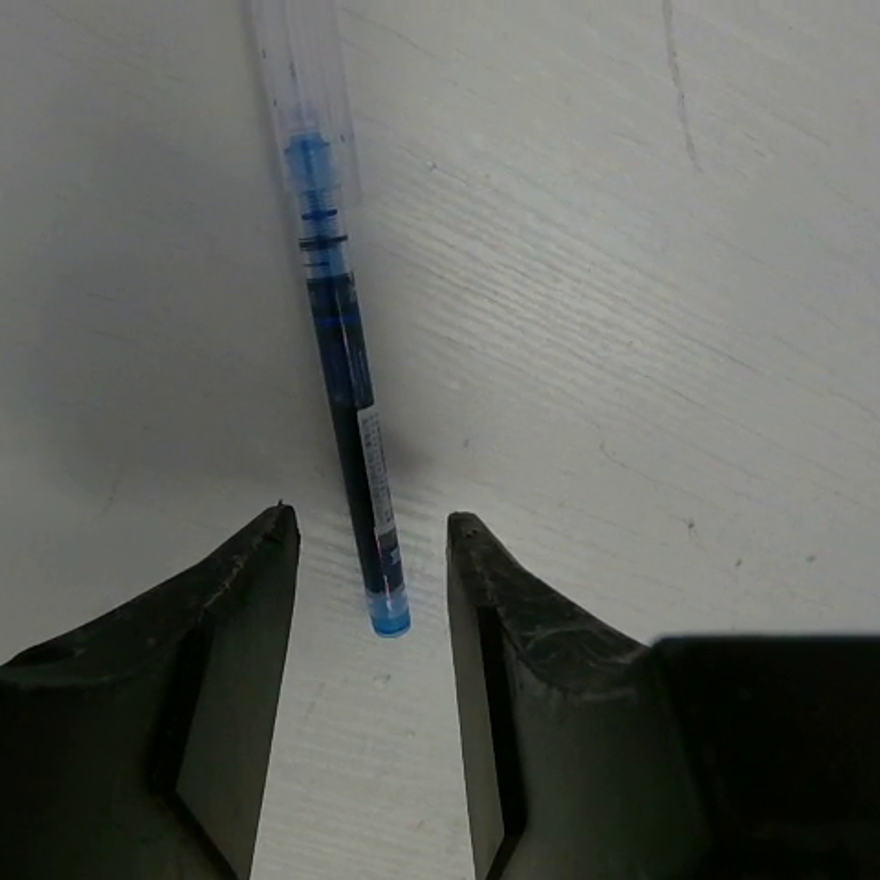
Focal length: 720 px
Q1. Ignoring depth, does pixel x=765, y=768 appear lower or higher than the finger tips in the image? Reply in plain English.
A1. Pixel x=765, y=768 is lower in the image.

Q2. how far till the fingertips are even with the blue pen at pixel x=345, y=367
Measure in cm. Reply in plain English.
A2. Close to 2.8 cm.

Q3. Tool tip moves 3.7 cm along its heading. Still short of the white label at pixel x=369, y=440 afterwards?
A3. no

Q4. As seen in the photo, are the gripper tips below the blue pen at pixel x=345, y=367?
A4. Yes.

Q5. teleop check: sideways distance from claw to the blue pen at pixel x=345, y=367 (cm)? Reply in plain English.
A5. Something like 0.5 cm to the left.

